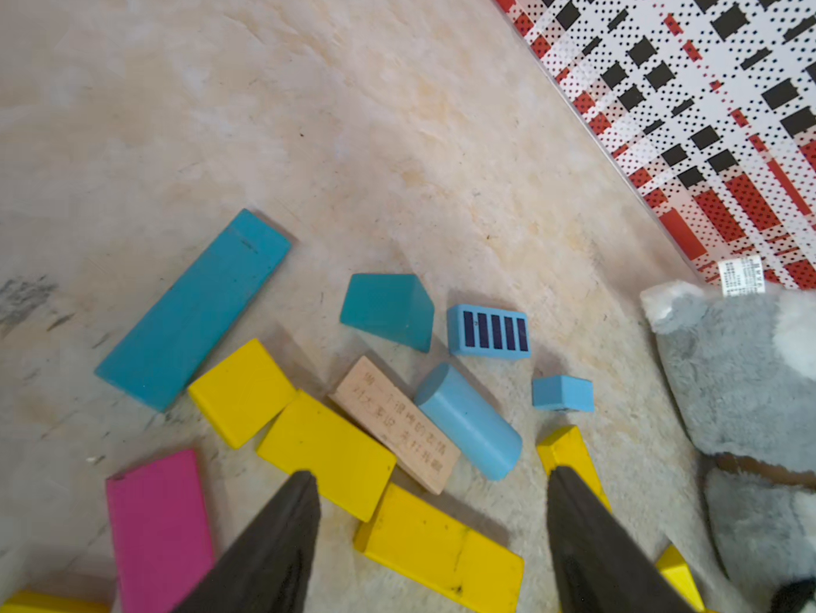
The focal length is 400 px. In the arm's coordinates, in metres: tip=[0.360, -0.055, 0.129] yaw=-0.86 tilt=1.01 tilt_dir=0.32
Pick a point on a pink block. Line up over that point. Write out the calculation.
Pink block: pixel (157, 525)
Where the gripper would land: (302, 474)
Gap right in the image ≈ -0.054 m
Gap up in the image ≈ -0.014 m
Image right, in the arm's axes = (cos(yaw), sin(yaw)) = (cos(-0.86), sin(-0.86)) = (0.652, -0.758)
Image up, in the arm's axes = (-sin(yaw), cos(yaw)) = (0.758, 0.652)
Move = gap right × image right + gap up × image up = -0.054 × (0.652, -0.758) + (-0.014) × (0.758, 0.652) = (-0.046, 0.032) m
New position = tip + move = (0.360, -0.055) + (-0.046, 0.032) = (0.314, -0.023) m
Length of the move = √((-0.046)² + 0.032²) = 0.056 m
Lined up before the move (within 0.02 m)? 0.056 ≥ 0.02, so no
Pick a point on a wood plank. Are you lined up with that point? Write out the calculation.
Wood plank: pixel (397, 425)
Where the gripper would land: (302, 474)
Gap right in the image ≈ 0.042 m
Gap up in the image ≈ 0.021 m
Image right, in the arm's axes = (cos(yaw), sin(yaw)) = (cos(-0.86), sin(-0.86)) = (0.652, -0.758)
Image up, in the arm's axes = (-sin(yaw), cos(yaw)) = (0.758, 0.652)
Move = gap right × image right + gap up × image up = 0.042 × (0.652, -0.758) + 0.021 × (0.758, 0.652) = (0.043, -0.018) m
New position = tip + move = (0.360, -0.055) + (0.043, -0.018) = (0.403, -0.073) m
Length of the move = √(0.043² + (-0.018)²) = 0.047 m
Lined up (within 0.02 m)? 0.047 ≥ 0.02, so no
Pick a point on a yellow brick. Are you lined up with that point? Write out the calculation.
Yellow brick: pixel (326, 452)
Where the gripper would land: (302, 474)
Gap right in the image ≈ 0.006 m
Gap up in the image ≈ 0.009 m
Image right, in the arm's axes = (cos(yaw), sin(yaw)) = (cos(-0.86), sin(-0.86)) = (0.652, -0.758)
Image up, in the arm's axes = (-sin(yaw), cos(yaw)) = (0.758, 0.652)
Move = gap right × image right + gap up × image up = 0.006 × (0.652, -0.758) + 0.009 × (0.758, 0.652) = (0.011, 0.001) m
New position = tip + move = (0.360, -0.055) + (0.011, 0.001) = (0.371, -0.054) m
Length of the move = √(0.011² + 0.001²) = 0.011 m
Lined up (within 0.02 m)? 0.011 < 0.02, so yes
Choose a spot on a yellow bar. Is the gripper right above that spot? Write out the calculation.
Yellow bar: pixel (438, 551)
Where the gripper would land: (302, 474)
Gap right in the image ≈ 0.066 m
Gap up in the image ≈ -0.032 m
Image right, in the arm's axes = (cos(yaw), sin(yaw)) = (cos(-0.86), sin(-0.86)) = (0.652, -0.758)
Image up, in the arm's axes = (-sin(yaw), cos(yaw)) = (0.758, 0.652)
Move = gap right × image right + gap up × image up = 0.066 × (0.652, -0.758) + (-0.032) × (0.758, 0.652) = (0.019, -0.071) m
New position = tip + move = (0.360, -0.055) + (0.019, -0.071) = (0.379, -0.126) m
Length of the move = √(0.019² + (-0.071)²) = 0.073 m
Lined up (within 0.02 m)? 0.073 ≥ 0.02, so no
